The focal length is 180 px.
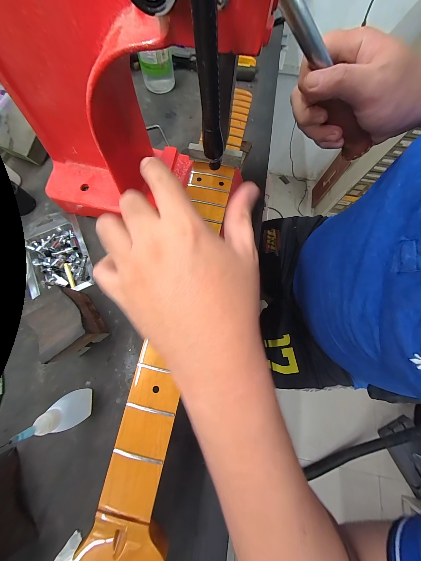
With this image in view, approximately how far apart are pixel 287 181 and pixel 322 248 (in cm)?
119.5

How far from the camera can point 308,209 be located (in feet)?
4.17

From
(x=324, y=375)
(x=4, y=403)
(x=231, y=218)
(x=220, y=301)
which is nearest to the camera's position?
(x=220, y=301)

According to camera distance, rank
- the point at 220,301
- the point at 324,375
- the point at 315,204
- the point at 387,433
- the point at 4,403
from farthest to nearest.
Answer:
the point at 315,204 → the point at 387,433 → the point at 324,375 → the point at 4,403 → the point at 220,301

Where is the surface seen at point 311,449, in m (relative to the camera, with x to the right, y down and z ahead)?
(0.482, 0.808, 0.867)

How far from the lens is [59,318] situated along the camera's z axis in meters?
0.21

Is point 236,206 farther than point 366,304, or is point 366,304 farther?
point 366,304

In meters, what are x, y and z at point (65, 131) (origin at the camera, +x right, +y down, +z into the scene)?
(-0.179, -0.184, 0.225)

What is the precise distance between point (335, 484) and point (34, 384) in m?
1.22

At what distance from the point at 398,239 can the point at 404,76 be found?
15.3 cm

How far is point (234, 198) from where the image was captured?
15.3 centimetres

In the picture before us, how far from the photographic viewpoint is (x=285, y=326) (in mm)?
431

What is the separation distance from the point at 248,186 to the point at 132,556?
305 mm

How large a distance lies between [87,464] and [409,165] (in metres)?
0.48

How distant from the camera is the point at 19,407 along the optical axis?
224 mm

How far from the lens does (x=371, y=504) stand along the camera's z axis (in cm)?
76.3

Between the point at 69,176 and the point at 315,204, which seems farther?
the point at 315,204

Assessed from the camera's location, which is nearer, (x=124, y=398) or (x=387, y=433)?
(x=124, y=398)

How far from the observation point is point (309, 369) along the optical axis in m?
0.40

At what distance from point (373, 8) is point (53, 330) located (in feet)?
4.30

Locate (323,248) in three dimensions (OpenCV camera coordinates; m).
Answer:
(0.209, -0.058, 0.336)

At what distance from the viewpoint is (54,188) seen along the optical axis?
0.27 metres

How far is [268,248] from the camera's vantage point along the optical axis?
461 millimetres
